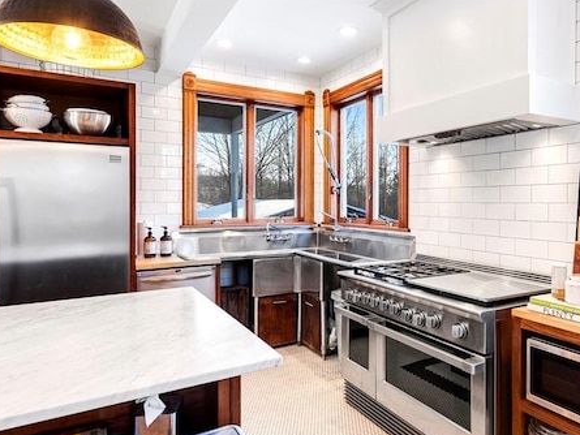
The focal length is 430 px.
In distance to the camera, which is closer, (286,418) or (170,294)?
(170,294)

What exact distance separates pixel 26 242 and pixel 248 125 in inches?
86.9

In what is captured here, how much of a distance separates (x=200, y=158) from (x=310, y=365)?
2169 millimetres

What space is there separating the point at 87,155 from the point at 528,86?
274 cm

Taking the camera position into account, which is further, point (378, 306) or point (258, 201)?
point (258, 201)

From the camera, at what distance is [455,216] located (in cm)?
282

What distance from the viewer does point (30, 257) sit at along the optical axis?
9.70 feet

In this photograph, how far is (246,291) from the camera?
13.2 ft

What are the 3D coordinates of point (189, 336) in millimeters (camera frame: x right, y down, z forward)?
(-310, 375, 1411)

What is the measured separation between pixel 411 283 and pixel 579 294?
84 cm

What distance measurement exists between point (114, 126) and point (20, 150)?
2.43 ft

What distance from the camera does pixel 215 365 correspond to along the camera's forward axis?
1.16 meters

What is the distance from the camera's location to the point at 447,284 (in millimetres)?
2182

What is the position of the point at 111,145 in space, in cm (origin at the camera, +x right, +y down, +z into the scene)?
(-123, -51, 317)

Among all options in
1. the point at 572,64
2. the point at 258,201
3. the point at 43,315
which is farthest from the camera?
the point at 258,201

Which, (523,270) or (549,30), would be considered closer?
(549,30)

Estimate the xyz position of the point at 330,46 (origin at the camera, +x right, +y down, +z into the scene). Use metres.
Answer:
(0.36, -1.48, 3.69)

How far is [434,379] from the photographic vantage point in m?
2.09

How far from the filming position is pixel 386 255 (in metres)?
3.56

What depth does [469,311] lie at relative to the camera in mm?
1824

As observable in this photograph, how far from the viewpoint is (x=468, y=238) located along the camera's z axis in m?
2.71

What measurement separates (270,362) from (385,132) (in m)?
2.02

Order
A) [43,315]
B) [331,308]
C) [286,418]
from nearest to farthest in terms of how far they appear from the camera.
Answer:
[43,315] < [286,418] < [331,308]
